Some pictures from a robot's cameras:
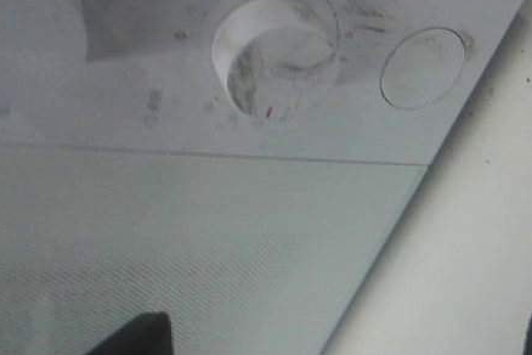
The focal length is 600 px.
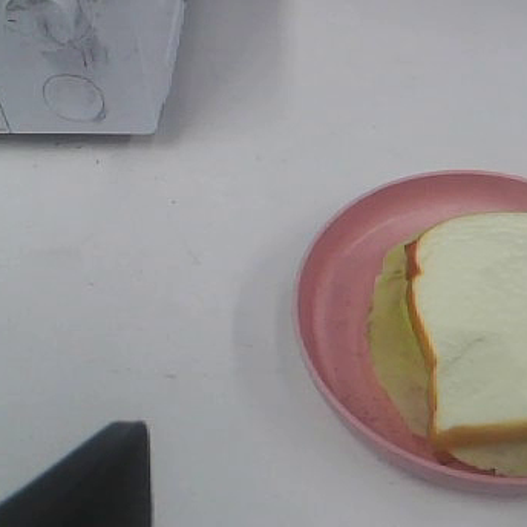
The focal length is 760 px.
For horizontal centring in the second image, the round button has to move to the right.
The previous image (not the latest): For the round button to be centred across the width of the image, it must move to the left.
